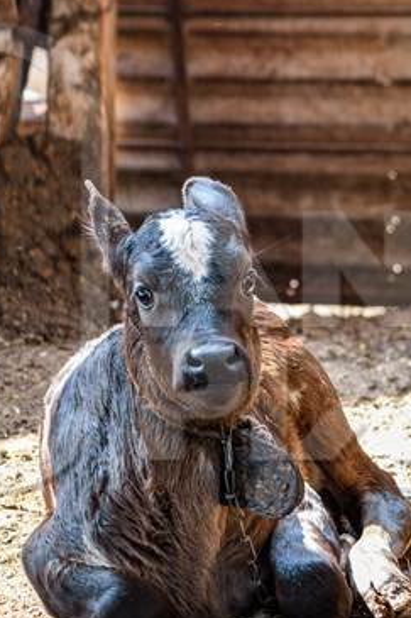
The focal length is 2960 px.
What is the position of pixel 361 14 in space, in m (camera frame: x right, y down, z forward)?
(0.95, -1.79, 17.97)

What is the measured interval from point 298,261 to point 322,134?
2.62ft

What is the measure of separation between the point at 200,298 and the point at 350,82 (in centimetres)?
1038

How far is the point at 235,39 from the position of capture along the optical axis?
18.2m

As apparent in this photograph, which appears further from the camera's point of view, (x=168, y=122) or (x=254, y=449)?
(x=168, y=122)

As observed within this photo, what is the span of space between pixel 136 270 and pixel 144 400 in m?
0.37

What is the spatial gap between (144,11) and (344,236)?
6.16 feet

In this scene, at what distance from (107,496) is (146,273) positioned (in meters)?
0.79

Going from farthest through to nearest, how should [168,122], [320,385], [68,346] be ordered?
[168,122] > [68,346] > [320,385]

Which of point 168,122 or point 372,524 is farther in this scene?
point 168,122

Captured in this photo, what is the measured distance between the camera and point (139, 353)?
27.6ft

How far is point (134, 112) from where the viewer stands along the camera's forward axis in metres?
18.4

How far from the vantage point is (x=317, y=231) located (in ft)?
60.4

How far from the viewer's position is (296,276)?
1814 centimetres

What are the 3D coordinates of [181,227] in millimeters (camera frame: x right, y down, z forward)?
(-66, -227, 8282)

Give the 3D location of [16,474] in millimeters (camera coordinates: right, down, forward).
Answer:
(-704, 616, 11015)

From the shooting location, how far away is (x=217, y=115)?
18.4 meters

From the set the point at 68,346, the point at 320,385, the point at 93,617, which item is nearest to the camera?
the point at 93,617

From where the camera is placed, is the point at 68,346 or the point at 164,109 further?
the point at 164,109

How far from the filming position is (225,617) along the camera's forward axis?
856 centimetres

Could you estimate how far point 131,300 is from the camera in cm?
842

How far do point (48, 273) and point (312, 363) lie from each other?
454 cm

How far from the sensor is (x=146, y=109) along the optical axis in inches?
723
